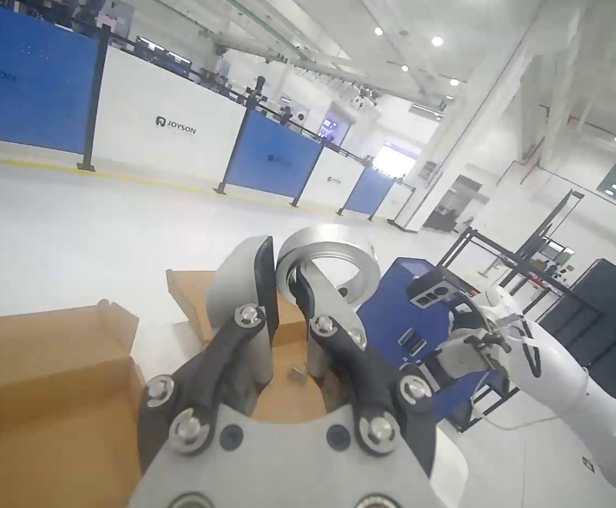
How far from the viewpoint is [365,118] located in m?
6.456

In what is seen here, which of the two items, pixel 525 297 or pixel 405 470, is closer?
pixel 405 470

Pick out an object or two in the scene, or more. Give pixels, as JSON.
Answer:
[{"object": "ring", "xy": [331, 247]}]

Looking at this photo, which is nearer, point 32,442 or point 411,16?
point 32,442

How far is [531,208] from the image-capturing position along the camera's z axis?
590.3 centimetres

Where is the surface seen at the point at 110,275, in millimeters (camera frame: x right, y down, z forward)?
(-1181, 127, 1401)

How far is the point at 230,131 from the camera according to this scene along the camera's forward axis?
2941 millimetres

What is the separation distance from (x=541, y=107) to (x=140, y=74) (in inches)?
310.51

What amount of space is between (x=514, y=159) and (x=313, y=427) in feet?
27.641

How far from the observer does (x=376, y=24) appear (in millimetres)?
4880

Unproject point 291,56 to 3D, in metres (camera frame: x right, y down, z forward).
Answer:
(-0.369, -4.515, 5.721)

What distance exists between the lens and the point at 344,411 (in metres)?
0.066

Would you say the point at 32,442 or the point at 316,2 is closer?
the point at 32,442

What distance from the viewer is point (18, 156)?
73.97 inches

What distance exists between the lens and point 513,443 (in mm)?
1817

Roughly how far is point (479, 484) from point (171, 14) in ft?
24.745

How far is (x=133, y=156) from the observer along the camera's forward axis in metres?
2.515

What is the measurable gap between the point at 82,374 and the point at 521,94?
26.457 ft
